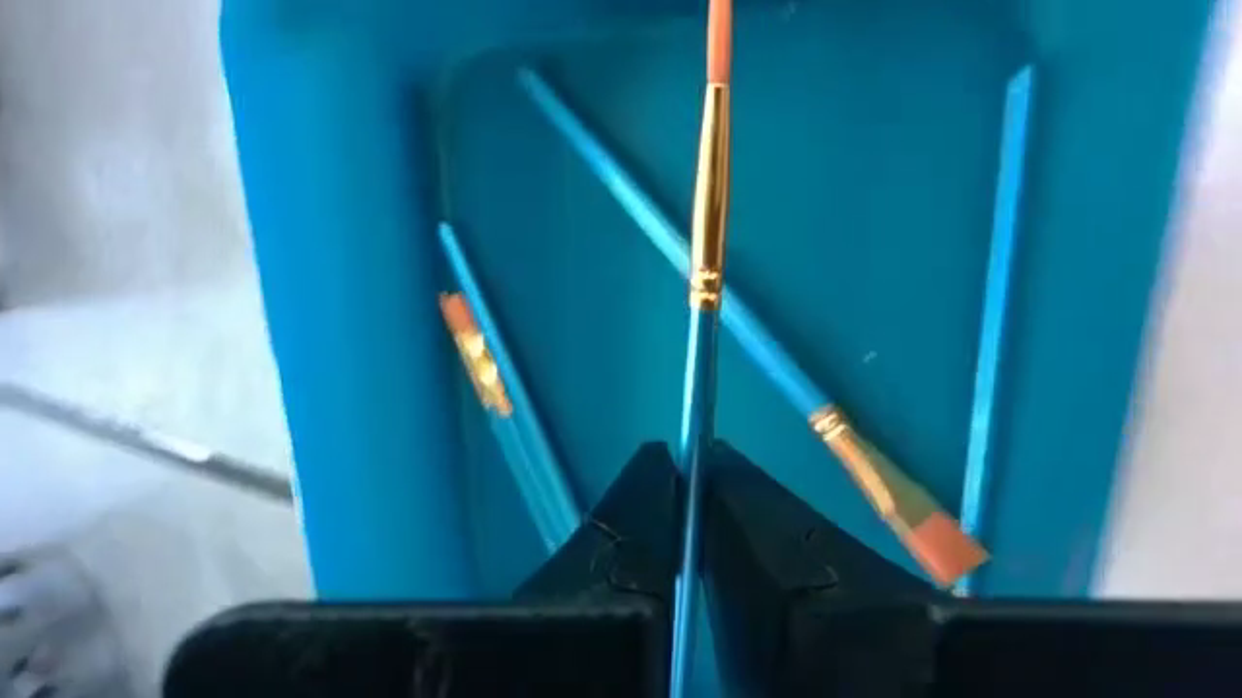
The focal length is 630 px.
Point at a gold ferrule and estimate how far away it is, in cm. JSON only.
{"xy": [829, 425], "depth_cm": 17.5}
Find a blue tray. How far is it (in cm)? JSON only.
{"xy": [398, 138], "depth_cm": 18.5}
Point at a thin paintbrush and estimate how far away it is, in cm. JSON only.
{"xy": [946, 551], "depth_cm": 17.0}
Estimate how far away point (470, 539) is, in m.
0.239
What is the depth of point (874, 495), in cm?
17.5
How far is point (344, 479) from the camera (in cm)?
19.2
